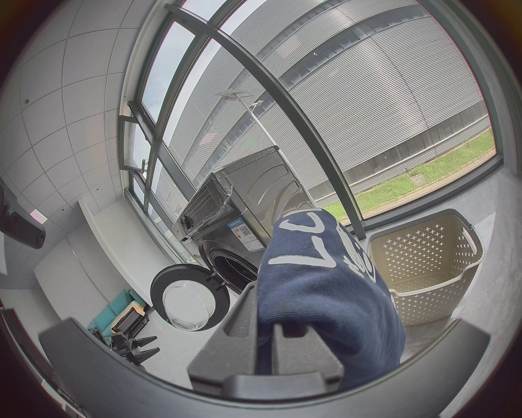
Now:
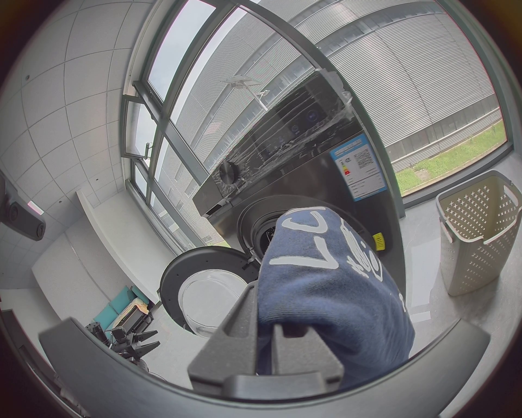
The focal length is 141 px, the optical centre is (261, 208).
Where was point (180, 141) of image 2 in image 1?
[172, 161]
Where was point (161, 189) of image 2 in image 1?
[157, 200]
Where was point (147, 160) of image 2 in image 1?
[144, 173]
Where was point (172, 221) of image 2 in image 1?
[167, 229]
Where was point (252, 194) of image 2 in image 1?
[200, 236]
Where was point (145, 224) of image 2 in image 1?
[142, 231]
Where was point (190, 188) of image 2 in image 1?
[182, 202]
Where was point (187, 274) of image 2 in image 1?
[168, 283]
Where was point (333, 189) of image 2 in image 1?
[237, 244]
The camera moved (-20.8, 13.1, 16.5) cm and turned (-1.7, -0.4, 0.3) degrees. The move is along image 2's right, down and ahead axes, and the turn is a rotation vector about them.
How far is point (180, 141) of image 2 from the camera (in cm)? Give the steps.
Match in image 1: (172, 161)
Lens distortion: too large to triangulate
Estimated depth ≈ 139.4 cm
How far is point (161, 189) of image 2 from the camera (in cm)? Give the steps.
Match in image 1: (157, 200)
Lens distortion: too large to triangulate
Estimated depth ≈ 240.1 cm
